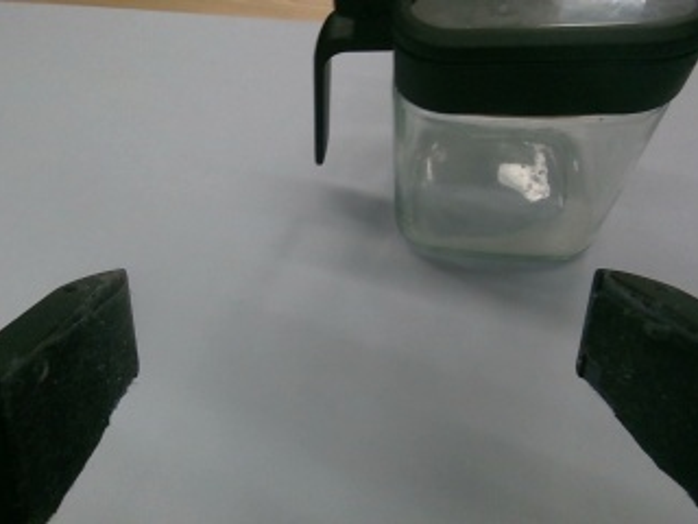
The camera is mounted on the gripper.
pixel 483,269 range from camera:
0.179 meters
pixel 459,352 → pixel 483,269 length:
0.035 meters
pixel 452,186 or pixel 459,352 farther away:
pixel 452,186
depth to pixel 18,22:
0.340 meters
